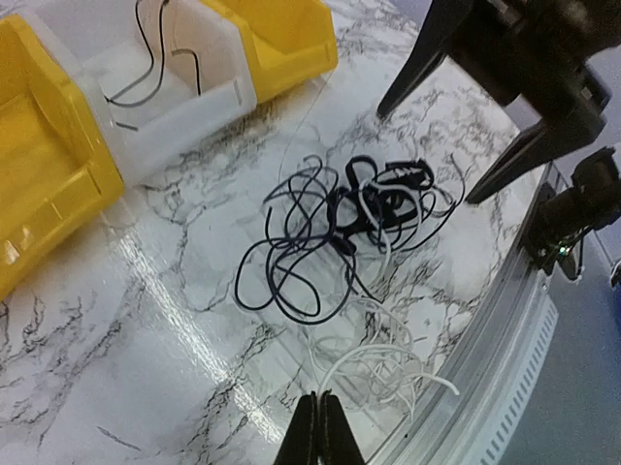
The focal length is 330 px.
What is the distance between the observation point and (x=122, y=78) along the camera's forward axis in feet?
0.761

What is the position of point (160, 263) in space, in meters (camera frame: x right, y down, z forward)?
(-0.100, 0.015, 0.194)

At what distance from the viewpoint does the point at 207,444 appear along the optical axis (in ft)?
0.529

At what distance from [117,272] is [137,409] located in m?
0.085

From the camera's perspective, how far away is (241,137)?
25.7 cm

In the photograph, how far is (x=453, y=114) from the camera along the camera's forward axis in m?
0.412

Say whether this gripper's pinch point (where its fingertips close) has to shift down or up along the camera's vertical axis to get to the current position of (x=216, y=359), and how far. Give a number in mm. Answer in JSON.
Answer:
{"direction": "down", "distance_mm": 21}

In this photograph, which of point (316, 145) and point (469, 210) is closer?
point (316, 145)

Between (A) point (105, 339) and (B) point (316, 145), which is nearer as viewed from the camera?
(A) point (105, 339)

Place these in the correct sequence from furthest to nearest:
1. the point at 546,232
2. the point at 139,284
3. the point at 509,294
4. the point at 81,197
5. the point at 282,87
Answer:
1. the point at 546,232
2. the point at 509,294
3. the point at 282,87
4. the point at 139,284
5. the point at 81,197

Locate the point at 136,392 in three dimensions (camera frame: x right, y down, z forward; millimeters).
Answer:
(-106, 90, 158)

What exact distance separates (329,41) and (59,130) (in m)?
0.251

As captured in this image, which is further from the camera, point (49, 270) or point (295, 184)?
point (295, 184)

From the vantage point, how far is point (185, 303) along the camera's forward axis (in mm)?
191

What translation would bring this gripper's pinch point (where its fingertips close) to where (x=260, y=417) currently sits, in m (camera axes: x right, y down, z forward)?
(-0.036, 0.057, 0.087)

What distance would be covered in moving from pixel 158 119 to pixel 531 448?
1.481 ft

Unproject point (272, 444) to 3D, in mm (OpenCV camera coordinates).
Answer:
(-28, 127, 175)

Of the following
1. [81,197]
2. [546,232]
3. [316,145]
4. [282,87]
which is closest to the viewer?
[81,197]

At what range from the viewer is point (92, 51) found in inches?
8.80

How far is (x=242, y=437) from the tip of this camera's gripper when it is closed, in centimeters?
11.3

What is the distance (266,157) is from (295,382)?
0.563 ft

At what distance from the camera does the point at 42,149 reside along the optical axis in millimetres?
182

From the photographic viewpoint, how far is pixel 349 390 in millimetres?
208

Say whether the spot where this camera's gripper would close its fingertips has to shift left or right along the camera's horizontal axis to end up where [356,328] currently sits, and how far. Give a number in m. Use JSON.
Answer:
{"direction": "right", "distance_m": 0.028}

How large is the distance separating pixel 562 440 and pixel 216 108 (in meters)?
0.508

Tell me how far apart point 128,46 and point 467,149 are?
1.353 feet

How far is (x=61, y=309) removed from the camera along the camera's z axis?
0.513 ft
